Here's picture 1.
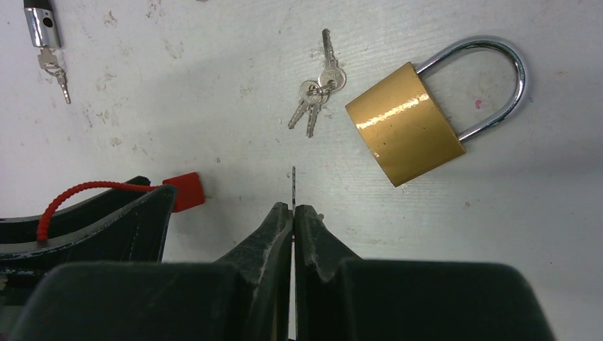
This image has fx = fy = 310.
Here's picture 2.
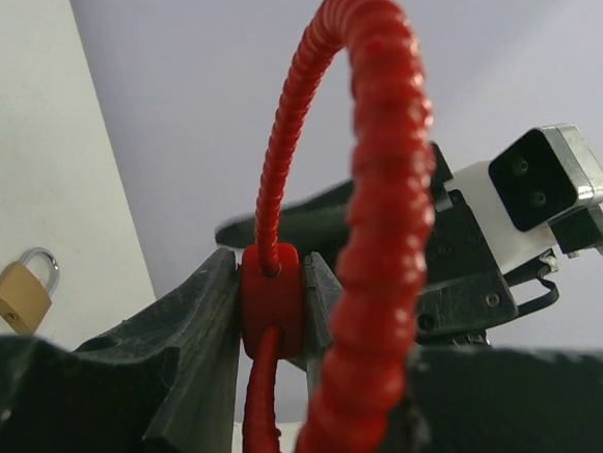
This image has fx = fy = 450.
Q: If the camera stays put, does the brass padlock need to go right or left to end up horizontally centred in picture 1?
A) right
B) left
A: B
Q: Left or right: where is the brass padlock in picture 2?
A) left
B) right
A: A
